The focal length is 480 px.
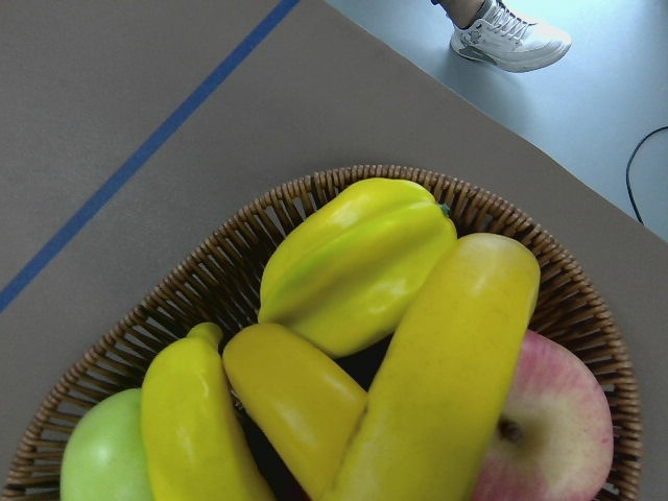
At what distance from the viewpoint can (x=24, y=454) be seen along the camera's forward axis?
0.756 feet

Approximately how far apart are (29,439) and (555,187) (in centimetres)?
30.5

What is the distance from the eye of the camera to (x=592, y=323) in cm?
21.6

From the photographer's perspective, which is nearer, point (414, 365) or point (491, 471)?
point (414, 365)

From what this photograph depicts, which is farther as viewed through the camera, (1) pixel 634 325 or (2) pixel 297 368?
(1) pixel 634 325

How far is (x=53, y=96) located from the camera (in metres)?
0.314

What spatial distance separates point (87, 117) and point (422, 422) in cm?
28.8

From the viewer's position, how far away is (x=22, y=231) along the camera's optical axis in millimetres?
298

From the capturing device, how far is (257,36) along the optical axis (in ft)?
1.018

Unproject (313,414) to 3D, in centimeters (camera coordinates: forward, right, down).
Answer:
(14.8, -0.6, 5.1)

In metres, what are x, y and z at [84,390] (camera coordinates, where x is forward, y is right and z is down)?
(0.241, -0.125, 0.071)

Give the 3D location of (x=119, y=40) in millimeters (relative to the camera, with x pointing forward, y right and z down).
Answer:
(318, -142, -138)

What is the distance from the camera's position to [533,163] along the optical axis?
10.92 inches

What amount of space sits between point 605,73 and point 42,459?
3.889ft

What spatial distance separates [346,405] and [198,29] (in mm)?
271

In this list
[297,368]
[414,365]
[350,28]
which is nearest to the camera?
[414,365]

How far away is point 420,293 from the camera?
0.157 m

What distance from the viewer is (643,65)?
1031mm

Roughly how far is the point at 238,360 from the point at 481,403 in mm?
89

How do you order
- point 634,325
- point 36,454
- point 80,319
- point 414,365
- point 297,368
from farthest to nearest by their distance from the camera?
point 80,319 > point 634,325 > point 36,454 > point 297,368 > point 414,365

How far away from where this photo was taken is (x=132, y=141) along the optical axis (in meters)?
0.303

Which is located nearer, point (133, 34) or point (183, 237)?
point (183, 237)

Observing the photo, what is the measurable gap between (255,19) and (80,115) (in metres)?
0.129
